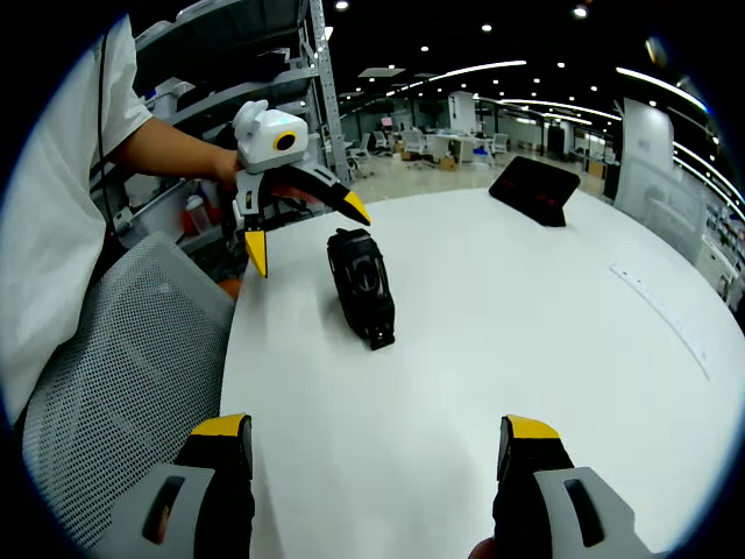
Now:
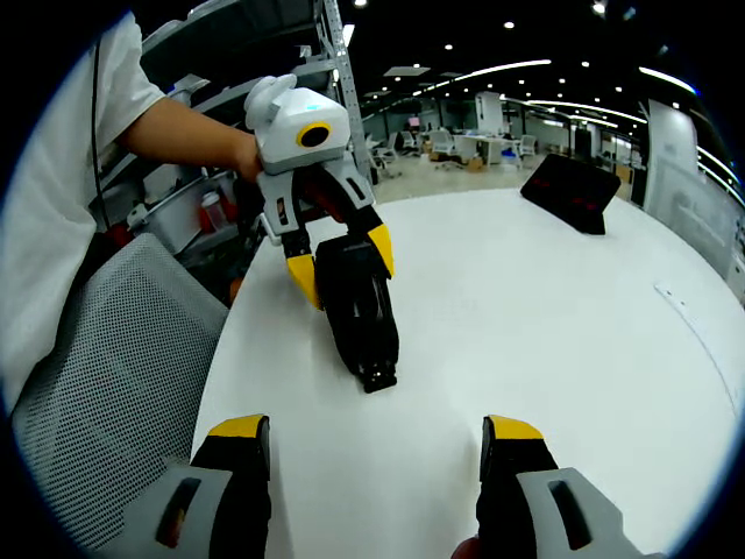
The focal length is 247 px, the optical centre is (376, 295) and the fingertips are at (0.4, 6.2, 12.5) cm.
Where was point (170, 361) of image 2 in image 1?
[185, 350]
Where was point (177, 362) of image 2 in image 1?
[192, 351]
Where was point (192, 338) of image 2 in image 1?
[204, 328]
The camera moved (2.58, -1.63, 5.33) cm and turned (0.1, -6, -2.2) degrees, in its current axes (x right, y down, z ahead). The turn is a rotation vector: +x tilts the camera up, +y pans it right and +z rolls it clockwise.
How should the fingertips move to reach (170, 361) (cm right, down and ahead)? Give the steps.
In image 1: (185, 350)
Lens distortion: too large to triangulate
Estimated depth: about 19.3 cm
Right of the camera: about -22.6 cm
Down from the camera: about 7.3 cm
Offset = (right, down, depth) - fingertips = (-22.6, 7.3, 19.3) - (0.4, 6.2, 12.5) = (-23.0, 1.1, 6.8) cm
Would the fingertips close on that exact spot? no
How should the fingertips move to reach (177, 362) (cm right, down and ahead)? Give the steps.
In image 1: (192, 351)
Lens distortion: too large to triangulate
Estimated depth: about 20.2 cm
Right of the camera: about -22.3 cm
Down from the camera: about 7.6 cm
Offset = (right, down, depth) - fingertips = (-22.3, 7.6, 20.2) - (0.4, 6.2, 12.5) = (-22.7, 1.4, 7.7) cm
Would the fingertips close on that exact spot? no
